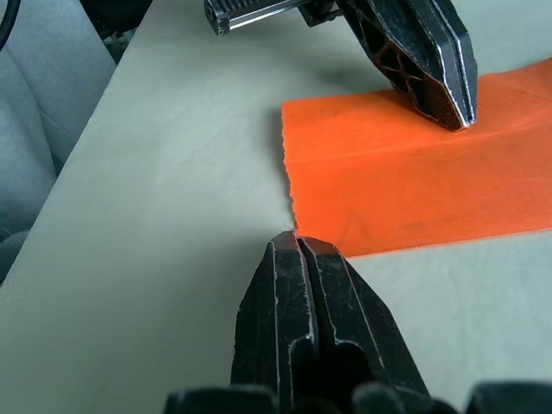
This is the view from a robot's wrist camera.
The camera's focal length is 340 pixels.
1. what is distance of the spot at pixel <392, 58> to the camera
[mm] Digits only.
119
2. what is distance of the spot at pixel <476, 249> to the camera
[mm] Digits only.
96
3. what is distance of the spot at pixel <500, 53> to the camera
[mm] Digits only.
145
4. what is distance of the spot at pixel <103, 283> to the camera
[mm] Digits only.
112
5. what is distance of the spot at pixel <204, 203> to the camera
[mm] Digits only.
125
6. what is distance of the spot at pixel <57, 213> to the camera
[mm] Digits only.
135
